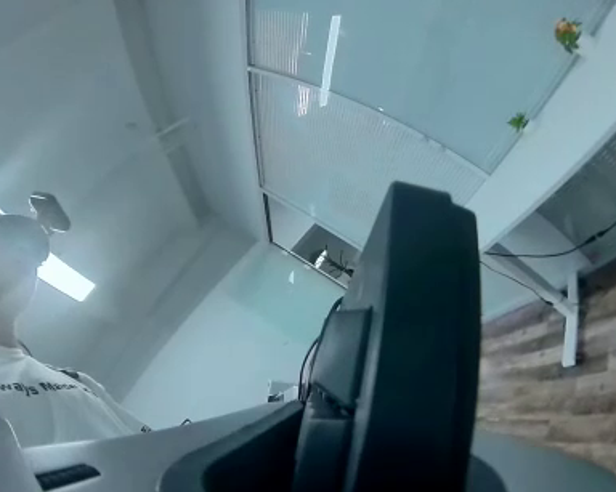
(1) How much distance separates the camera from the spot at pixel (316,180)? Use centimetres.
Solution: 173.4 centimetres
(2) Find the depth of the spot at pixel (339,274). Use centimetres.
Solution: 274.1 centimetres
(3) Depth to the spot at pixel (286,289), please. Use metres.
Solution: 2.678 metres
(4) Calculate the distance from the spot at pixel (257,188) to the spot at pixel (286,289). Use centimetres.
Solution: 112.9 centimetres
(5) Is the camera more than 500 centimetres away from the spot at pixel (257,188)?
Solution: no
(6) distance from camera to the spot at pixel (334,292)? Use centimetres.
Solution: 265.8 centimetres
